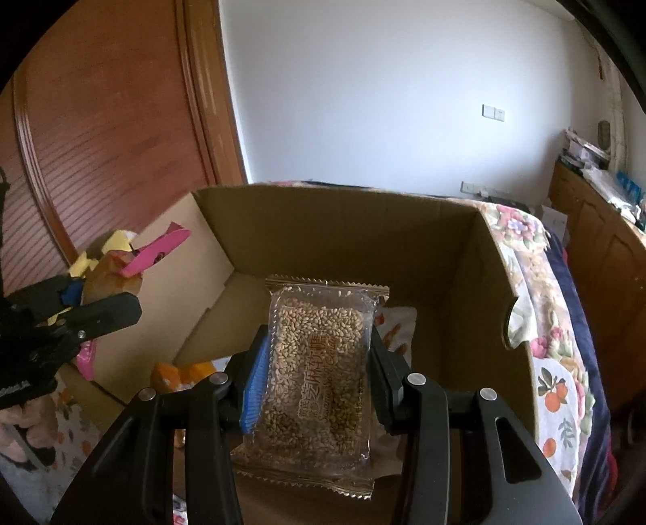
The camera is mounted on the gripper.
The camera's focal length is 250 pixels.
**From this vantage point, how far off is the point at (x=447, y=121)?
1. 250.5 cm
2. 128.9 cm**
2. 128.9 cm

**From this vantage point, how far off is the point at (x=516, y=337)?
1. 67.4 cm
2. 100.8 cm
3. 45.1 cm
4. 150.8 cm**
3. 45.1 cm

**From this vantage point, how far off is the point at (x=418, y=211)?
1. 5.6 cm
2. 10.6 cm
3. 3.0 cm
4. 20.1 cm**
4. 20.1 cm

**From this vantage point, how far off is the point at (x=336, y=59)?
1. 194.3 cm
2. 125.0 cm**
2. 125.0 cm

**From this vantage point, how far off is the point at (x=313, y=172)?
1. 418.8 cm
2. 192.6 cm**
2. 192.6 cm

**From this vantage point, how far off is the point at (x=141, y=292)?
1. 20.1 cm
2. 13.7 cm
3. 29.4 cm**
1. 20.1 cm

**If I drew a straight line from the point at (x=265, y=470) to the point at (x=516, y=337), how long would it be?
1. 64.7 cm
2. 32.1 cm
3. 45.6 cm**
1. 64.7 cm

